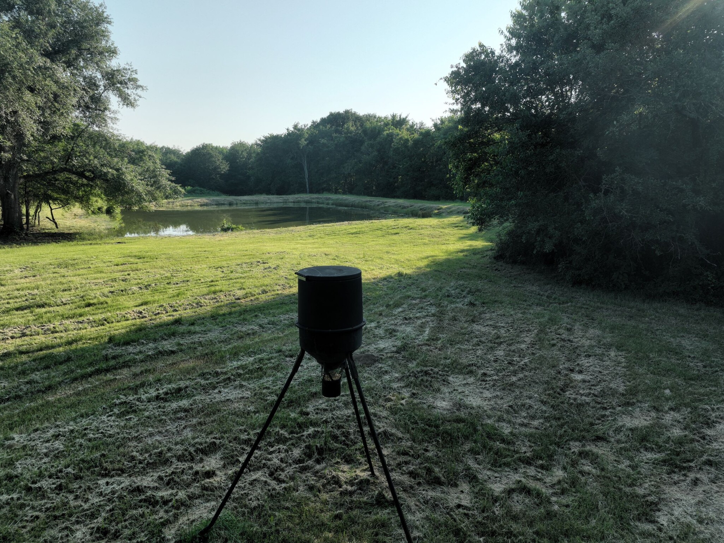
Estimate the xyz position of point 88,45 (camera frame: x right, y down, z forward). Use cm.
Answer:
(-1089, -899, 1572)

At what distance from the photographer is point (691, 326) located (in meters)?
5.59

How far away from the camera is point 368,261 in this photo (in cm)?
1040

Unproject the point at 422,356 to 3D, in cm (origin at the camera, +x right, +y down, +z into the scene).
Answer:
(72, 100, 468)

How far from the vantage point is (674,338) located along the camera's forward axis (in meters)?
5.17

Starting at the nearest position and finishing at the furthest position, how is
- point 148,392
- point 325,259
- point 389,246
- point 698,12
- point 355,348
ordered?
point 355,348 → point 148,392 → point 698,12 → point 325,259 → point 389,246

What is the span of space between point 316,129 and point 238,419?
216ft

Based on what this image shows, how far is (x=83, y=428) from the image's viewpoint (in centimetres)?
317

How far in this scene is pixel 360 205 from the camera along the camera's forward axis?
3772 cm

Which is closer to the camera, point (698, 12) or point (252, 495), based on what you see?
point (252, 495)

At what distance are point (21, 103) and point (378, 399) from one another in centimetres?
1454

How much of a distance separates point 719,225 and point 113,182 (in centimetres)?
1842

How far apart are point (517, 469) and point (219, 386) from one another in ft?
9.00

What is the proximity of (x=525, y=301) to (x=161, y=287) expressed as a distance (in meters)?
6.68

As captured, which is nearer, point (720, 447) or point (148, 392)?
point (720, 447)

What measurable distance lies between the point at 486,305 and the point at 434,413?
3651 millimetres

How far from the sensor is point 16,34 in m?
12.5

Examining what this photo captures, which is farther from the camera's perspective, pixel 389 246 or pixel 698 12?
pixel 389 246

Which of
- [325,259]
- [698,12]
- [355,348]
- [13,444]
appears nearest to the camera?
[355,348]

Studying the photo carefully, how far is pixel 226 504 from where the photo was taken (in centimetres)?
247

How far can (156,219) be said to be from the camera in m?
28.6

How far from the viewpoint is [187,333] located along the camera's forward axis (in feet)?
17.4

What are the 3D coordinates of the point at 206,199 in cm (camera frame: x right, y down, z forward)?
(-1806, -838, 4589)
